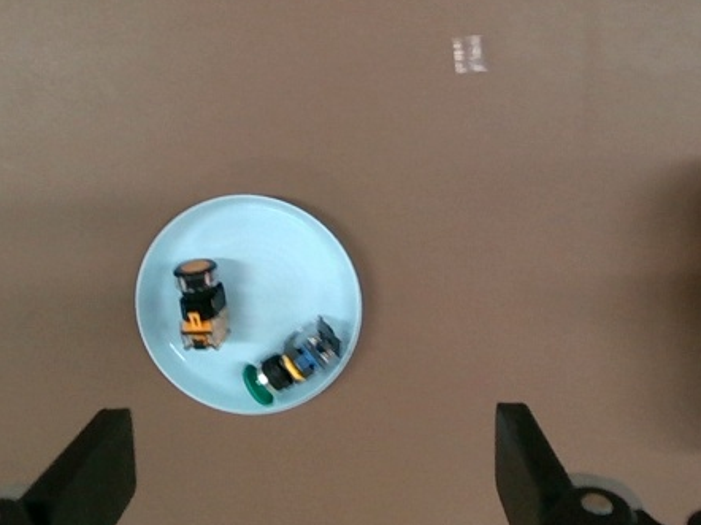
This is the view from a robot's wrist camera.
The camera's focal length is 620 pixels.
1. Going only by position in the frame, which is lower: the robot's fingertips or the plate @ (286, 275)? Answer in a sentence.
In the frame, the robot's fingertips appear lower than the plate @ (286, 275).
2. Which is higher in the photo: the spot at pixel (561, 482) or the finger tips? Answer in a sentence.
The finger tips are higher in the photo.
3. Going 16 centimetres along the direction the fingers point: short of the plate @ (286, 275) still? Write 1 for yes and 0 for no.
1
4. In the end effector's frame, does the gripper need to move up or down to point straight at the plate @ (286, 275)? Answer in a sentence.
It's down in the gripper's frame.
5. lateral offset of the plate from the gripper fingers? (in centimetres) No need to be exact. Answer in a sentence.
My estimate is 5 centimetres to the left.
